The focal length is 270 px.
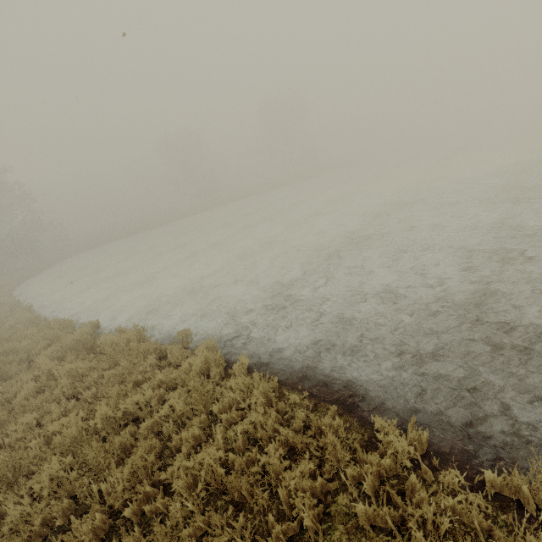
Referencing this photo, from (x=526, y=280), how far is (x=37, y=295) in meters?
27.3

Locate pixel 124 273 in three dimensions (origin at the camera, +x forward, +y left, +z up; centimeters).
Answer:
(2023, 1091, -22)

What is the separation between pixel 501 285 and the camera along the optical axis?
6.02 metres

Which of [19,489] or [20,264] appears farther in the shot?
[20,264]

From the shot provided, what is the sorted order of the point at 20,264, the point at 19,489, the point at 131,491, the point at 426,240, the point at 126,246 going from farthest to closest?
the point at 20,264
the point at 126,246
the point at 426,240
the point at 19,489
the point at 131,491

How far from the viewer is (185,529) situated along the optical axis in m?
3.17

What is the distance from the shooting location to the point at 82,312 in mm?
13133

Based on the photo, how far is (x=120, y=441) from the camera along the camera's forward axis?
4.48 m

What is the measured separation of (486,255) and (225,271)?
9.90 meters

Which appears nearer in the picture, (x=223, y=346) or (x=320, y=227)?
(x=223, y=346)

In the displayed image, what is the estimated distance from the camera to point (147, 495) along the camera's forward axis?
3.75 metres

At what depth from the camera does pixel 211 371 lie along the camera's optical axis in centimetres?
579

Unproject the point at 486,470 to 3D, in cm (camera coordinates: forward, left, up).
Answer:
(286, -227, -210)

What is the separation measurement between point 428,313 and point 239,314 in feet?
16.7

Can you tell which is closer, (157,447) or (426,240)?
(157,447)

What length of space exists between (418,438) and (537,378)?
2209 millimetres

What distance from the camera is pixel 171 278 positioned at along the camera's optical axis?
49.5ft

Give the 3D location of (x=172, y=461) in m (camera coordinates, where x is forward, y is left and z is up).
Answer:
(4.13, 1.50, -2.90)

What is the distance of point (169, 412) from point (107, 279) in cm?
1834

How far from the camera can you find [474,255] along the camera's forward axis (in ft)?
24.7

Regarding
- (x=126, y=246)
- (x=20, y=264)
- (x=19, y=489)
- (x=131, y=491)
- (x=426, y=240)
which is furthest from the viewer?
(x=20, y=264)
